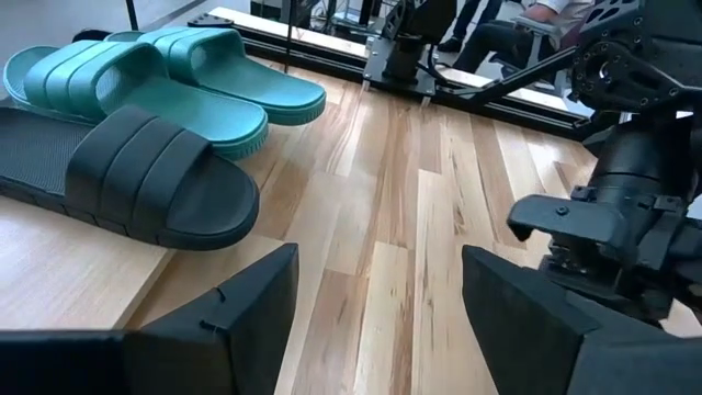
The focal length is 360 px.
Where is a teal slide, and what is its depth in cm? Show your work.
Location: (211, 65)
Edge pixels: (154, 32), (323, 107)
Apparent span = √((323 − 154)² + (107 − 32)²) = 185 px
True span ≈ 20.5 cm
Depth = focal length × true span / apparent span = 360 × 20.5 / 185 = 39.9 cm
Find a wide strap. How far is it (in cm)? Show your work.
Location: (135, 157)
Edge pixels: (109, 219), (156, 118)
Apparent span = √((156 − 109)² + (219 − 118)²) = 111 px
True span ≈ 8.3 cm
Depth = focal length × true span / apparent span = 360 × 8.3 / 111 = 26.9 cm
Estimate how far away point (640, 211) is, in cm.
20.1
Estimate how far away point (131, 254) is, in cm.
25.4
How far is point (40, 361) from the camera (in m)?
0.036
